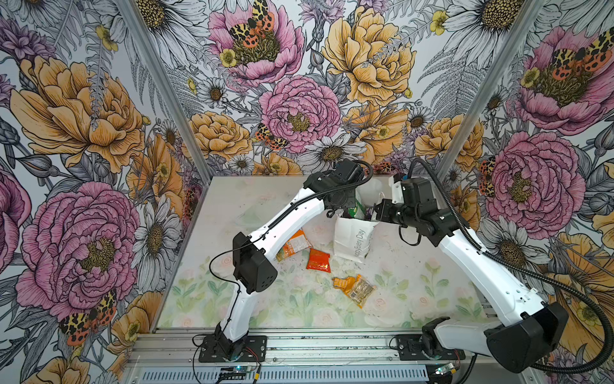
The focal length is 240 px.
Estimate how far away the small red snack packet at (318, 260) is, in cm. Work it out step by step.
Edge pixels: (307, 258), (330, 262)
True size ~ 9.2 cm
Apparent size = sqrt((330 - 307)**2 + (262 - 258)**2) = 23 px
Distance = focal length * true size / apparent size = 240 * 9.2 / 23 = 96.0 cm
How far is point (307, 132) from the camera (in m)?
1.073
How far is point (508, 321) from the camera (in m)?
0.423
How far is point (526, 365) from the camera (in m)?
0.407
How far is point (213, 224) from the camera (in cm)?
104.5
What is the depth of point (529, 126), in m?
0.764
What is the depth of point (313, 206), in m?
0.549
